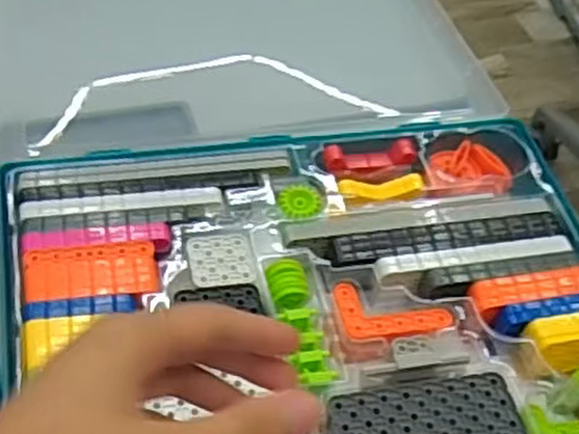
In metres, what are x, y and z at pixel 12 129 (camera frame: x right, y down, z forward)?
(-0.189, -0.060, 0.513)

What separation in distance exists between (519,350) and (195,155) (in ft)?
0.771

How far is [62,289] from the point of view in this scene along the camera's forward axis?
0.421 m

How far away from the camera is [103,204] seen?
18.36 inches

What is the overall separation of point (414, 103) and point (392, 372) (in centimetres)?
25.3

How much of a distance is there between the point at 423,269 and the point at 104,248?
7.55 inches

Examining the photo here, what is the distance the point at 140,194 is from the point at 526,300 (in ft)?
0.795

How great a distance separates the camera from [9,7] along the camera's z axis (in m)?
0.626

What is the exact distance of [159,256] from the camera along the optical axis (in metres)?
0.447

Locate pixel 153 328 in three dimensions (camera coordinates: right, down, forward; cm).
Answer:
(-4.5, 3.7, 24.8)

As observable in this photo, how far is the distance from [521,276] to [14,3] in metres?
0.453

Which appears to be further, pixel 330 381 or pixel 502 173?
pixel 502 173

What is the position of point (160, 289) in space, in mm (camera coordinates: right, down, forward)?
(-75, 42, 434)

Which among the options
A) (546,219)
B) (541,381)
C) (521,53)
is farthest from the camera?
(521,53)

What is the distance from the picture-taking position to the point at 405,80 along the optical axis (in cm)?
62.2

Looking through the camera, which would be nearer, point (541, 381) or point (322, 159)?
point (541, 381)

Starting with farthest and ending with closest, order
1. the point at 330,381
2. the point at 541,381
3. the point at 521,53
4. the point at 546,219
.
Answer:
the point at 521,53 → the point at 546,219 → the point at 541,381 → the point at 330,381

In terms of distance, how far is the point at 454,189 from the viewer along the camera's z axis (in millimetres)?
528

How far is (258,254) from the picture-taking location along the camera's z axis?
1.506 feet

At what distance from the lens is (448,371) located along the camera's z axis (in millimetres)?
428

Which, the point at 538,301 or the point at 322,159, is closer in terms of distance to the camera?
the point at 538,301

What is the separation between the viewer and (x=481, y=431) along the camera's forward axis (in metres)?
0.400

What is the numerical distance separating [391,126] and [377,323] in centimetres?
17.4
